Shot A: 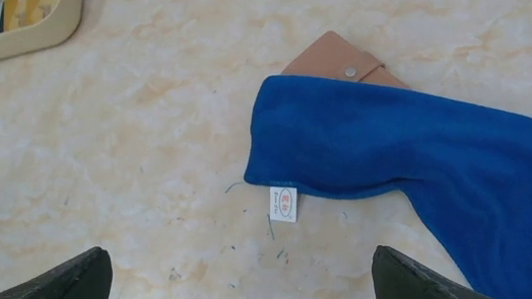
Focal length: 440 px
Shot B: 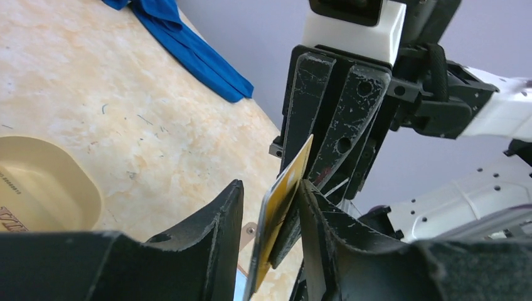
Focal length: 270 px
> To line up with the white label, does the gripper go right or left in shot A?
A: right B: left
A
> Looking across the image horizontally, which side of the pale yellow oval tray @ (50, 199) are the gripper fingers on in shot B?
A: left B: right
B
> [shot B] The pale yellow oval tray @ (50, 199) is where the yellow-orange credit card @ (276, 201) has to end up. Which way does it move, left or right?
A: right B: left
B
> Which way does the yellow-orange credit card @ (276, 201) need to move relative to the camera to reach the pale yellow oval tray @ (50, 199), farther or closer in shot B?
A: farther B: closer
A
